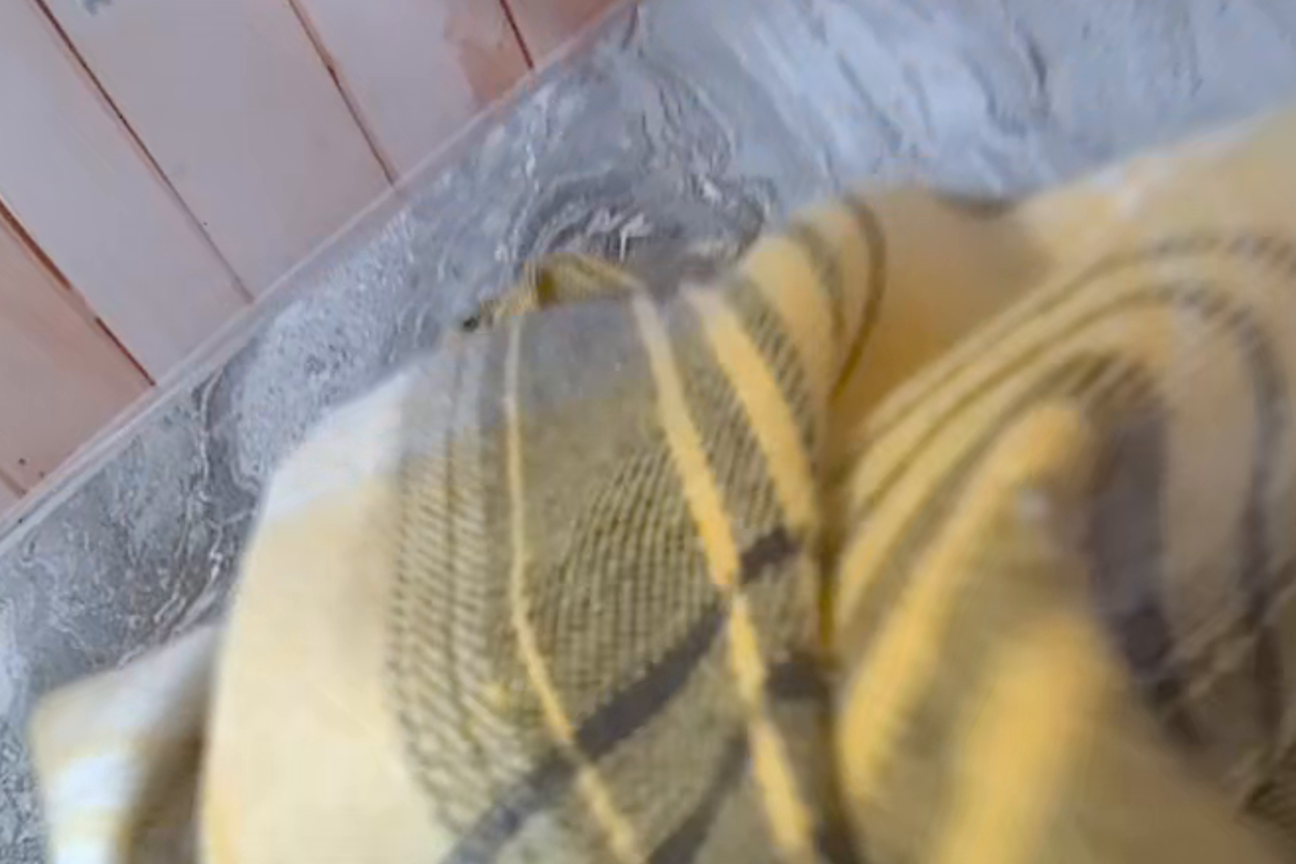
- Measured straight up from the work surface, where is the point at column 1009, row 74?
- Its height is 0.0 centimeters.
